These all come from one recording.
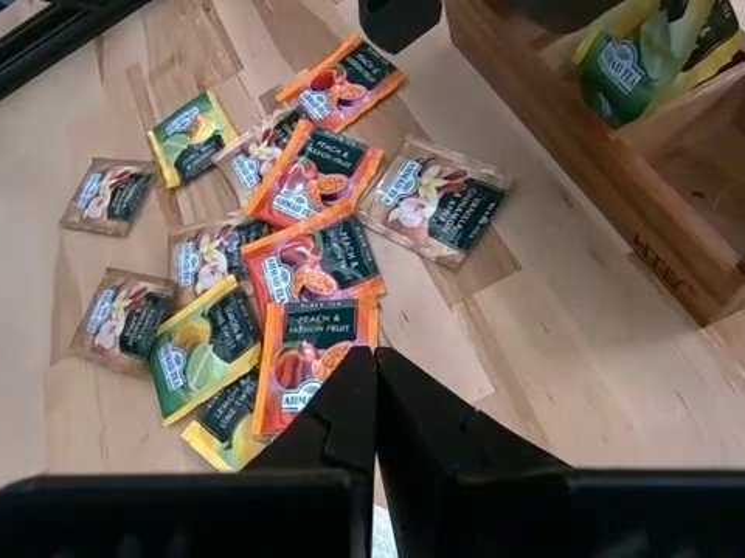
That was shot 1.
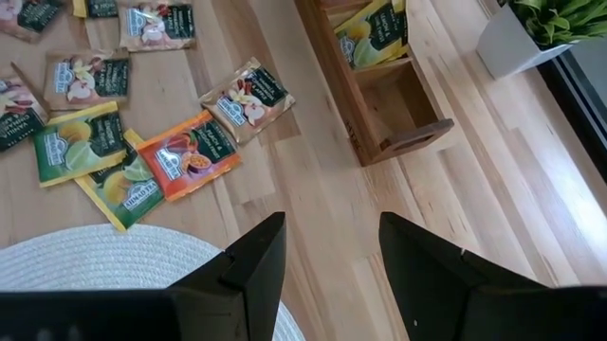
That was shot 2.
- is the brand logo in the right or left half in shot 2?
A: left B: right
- A
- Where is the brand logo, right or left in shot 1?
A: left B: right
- B
